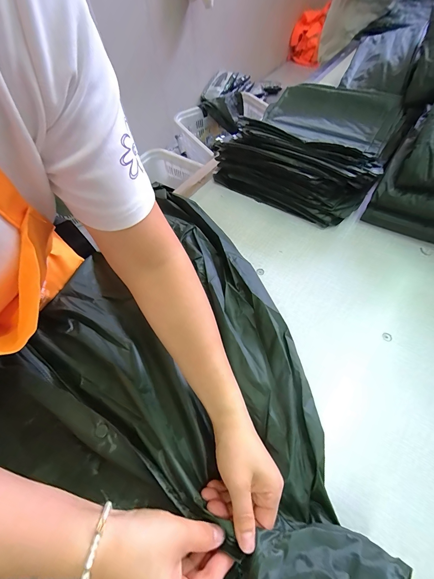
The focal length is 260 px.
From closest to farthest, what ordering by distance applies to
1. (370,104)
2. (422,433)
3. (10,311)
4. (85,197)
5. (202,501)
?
(85,197), (202,501), (10,311), (422,433), (370,104)

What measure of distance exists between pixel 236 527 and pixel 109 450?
0.157 m

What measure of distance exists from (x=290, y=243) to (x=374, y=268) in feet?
0.497

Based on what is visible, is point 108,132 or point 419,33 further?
point 419,33

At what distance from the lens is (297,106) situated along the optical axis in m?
0.654

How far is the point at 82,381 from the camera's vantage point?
356 mm

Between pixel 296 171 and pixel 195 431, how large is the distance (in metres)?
0.472

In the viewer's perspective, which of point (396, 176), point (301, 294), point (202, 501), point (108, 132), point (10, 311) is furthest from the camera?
point (396, 176)

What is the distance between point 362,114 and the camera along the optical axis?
1.992 ft

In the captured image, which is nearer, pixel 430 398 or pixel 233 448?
pixel 233 448

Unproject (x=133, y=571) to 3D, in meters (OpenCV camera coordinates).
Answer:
(-0.063, 0.211, 0.193)

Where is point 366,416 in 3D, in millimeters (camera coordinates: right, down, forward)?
(198, 167, 341)

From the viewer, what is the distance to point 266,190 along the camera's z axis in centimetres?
53.8

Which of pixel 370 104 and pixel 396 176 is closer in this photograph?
pixel 396 176

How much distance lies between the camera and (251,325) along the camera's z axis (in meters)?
0.377

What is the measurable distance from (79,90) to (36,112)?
3.1 cm

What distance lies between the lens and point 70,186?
0.206m

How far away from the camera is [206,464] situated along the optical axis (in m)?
0.299

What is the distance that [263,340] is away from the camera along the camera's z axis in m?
0.363

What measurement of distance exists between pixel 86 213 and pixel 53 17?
121mm

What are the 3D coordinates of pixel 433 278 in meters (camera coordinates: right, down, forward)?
(0.365, -0.018, 0.434)

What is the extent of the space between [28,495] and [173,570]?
13.5 centimetres

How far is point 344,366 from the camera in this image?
0.373m
